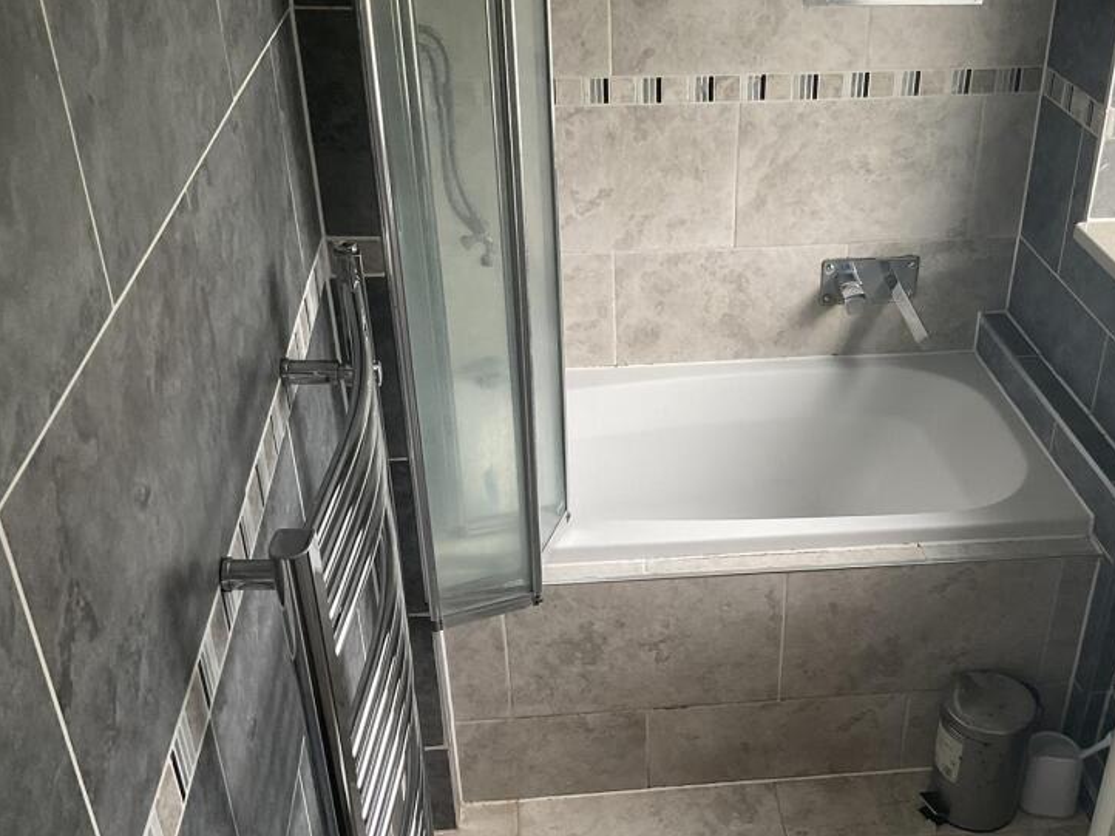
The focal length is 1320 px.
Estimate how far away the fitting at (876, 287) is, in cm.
278.4
